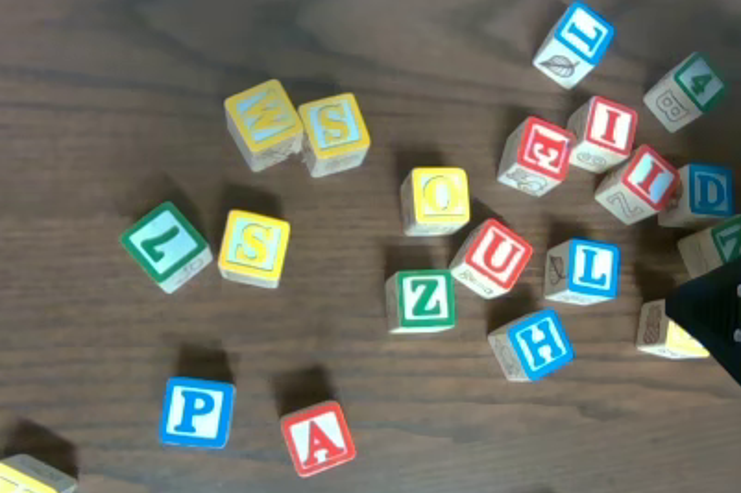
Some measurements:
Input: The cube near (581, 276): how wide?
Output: It's about 0.040 metres across.
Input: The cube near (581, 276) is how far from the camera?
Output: Roughly 0.330 metres.
